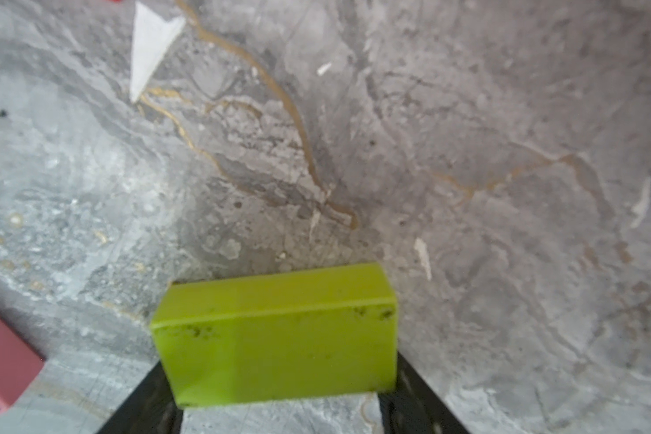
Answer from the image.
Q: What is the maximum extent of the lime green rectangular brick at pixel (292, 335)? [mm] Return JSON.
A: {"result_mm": 59}
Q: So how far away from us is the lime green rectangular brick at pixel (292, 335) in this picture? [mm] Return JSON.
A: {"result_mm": 72}
